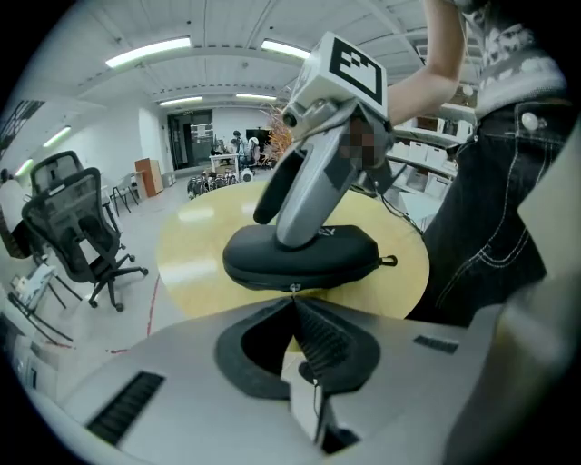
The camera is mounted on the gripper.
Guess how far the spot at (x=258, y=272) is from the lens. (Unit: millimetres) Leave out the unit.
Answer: 98
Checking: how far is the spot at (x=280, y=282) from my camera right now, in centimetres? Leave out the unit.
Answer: 9.9
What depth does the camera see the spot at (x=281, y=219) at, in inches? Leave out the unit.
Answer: 3.6
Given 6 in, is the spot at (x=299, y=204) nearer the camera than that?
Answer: Yes
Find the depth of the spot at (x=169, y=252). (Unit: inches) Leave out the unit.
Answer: 6.5
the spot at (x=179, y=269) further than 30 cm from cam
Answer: No
